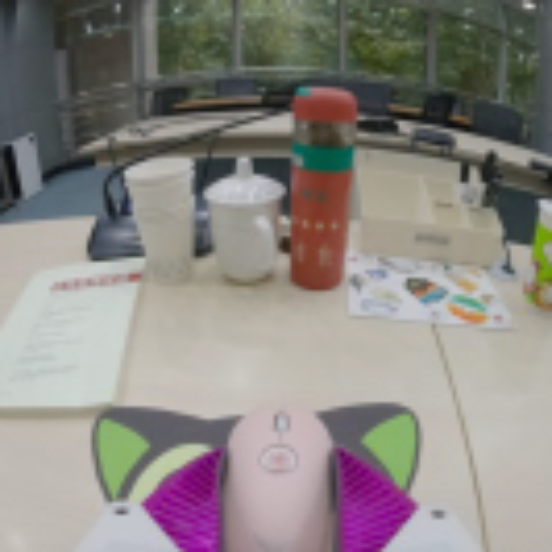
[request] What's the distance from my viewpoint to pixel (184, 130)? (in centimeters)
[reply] Approximately 156.7 centimeters.
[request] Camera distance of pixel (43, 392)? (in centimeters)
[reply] Approximately 26.6 centimeters.
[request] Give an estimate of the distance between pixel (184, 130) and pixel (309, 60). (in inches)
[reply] Approximately 141.4 inches.
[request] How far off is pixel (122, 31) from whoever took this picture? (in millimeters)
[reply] Approximately 3751 millimeters.
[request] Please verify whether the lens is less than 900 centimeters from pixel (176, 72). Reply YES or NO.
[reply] YES.
